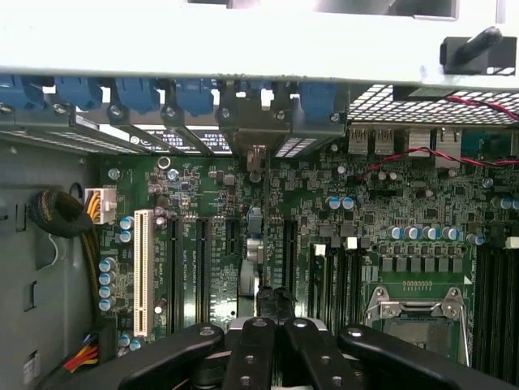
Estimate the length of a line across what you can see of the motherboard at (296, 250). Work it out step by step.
True span ≈ 27.4 cm
Edge pixels: (102, 245), (476, 255)
Apparent span = √((476 - 102)² + (255 - 245)²) = 374 px
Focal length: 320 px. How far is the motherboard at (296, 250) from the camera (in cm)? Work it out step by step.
Depth = focal length × true span / apparent span = 320 × 27.4 / 374 = 23.4 cm
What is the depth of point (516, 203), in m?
0.228
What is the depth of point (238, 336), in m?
0.103
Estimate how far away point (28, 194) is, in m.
0.165
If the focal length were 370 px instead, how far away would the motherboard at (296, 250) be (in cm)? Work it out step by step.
Depth = focal length × true span / apparent span = 370 × 27.4 / 374 = 27.1 cm
